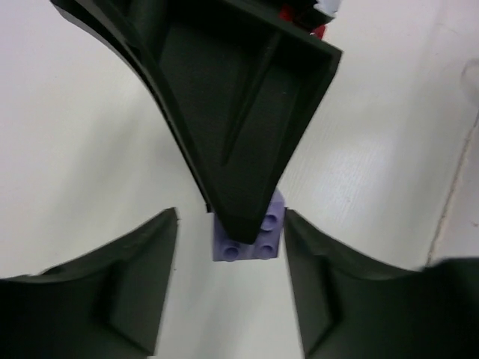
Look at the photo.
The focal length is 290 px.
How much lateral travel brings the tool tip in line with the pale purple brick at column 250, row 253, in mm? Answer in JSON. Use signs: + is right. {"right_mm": 10}
